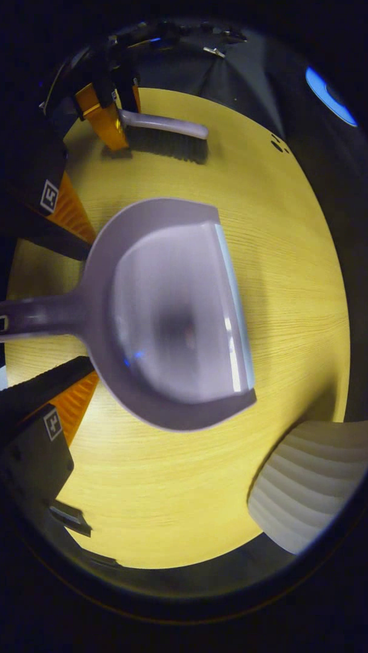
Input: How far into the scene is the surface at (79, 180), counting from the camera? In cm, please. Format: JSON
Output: {"value_cm": 14.0}
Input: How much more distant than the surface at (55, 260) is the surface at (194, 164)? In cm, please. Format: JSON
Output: {"value_cm": 5.2}
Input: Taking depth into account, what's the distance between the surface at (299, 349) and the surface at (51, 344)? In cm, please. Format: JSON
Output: {"value_cm": 30.9}
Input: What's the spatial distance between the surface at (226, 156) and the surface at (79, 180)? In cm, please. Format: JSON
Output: {"value_cm": 23.9}
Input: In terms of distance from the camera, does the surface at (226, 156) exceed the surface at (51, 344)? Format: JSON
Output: {"value": true}
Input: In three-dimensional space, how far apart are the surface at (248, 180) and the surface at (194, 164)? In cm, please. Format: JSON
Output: {"value_cm": 9.5}
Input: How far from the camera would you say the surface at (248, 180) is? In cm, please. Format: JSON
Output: {"value_cm": 20.9}
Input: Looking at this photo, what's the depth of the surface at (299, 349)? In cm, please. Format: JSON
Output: {"value_cm": 21.1}
